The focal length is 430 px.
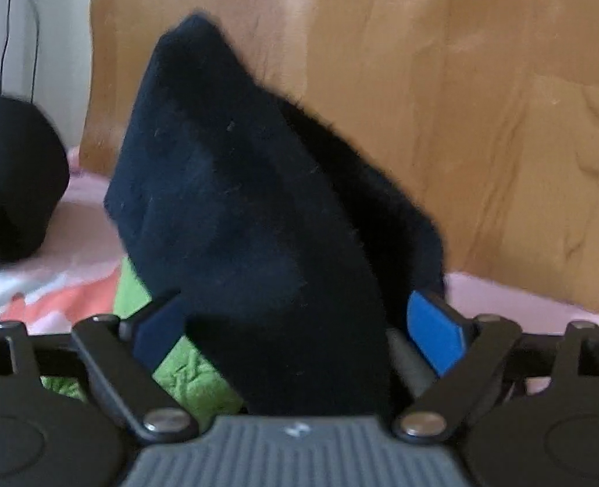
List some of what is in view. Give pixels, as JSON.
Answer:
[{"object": "navy cloth", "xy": [258, 227]}]

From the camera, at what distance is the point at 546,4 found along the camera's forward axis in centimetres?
27.6

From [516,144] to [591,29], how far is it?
0.125 meters

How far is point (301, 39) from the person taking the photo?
15.69 inches

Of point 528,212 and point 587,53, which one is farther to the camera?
point 528,212

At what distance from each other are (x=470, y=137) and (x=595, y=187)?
0.125 meters

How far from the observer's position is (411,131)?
15.15 inches

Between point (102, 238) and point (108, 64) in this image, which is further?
point (108, 64)

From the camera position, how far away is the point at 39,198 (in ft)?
1.015

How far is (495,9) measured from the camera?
0.300 metres

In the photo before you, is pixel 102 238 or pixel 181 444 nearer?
pixel 181 444

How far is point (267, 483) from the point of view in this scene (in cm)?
4.8

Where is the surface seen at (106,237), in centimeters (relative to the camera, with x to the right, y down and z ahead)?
(-15.6, -0.2, 32.9)

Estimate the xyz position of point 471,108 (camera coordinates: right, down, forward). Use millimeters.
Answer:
(152, -117, 348)

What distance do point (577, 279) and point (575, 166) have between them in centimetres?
10.8

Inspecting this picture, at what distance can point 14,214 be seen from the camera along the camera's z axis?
292mm

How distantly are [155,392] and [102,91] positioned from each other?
0.594 meters

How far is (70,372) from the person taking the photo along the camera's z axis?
84mm
